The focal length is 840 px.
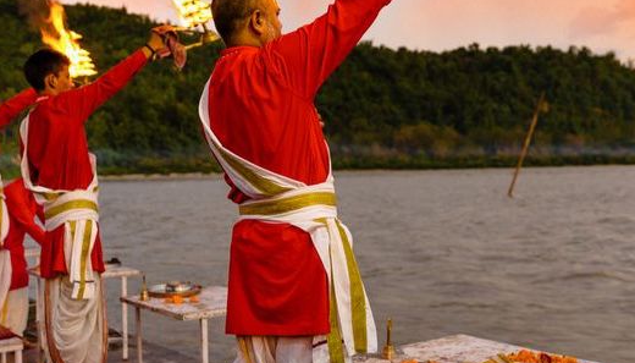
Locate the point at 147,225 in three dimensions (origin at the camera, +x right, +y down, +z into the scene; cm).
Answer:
(-868, 224, 4295)

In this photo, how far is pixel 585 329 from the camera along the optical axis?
55.3 ft

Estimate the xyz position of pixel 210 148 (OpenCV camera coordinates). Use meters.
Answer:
(-0.38, -0.12, 2.97)

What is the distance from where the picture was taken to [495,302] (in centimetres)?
2036

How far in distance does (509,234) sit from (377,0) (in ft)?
128

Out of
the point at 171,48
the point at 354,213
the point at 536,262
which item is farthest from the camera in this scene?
the point at 354,213

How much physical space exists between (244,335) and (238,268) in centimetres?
23

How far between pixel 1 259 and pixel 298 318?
501 centimetres

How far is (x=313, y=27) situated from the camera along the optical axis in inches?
105

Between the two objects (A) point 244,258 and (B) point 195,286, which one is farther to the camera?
(B) point 195,286

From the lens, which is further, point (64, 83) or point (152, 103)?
point (152, 103)

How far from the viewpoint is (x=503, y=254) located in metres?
32.4

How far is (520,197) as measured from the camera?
224 ft

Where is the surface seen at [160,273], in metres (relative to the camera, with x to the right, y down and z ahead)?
(-4.33, 2.53, 23.27)

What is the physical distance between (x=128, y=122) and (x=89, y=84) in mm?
73870

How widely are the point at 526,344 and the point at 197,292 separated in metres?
10.3

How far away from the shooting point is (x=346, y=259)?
2872mm

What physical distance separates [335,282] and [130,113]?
77.7 metres

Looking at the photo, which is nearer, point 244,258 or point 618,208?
point 244,258

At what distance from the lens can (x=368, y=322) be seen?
2910 millimetres

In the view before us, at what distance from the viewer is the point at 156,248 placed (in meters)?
31.2

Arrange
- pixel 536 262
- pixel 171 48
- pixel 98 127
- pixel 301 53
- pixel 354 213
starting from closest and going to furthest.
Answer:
1. pixel 301 53
2. pixel 171 48
3. pixel 536 262
4. pixel 354 213
5. pixel 98 127

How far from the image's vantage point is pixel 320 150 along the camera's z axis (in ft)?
9.51
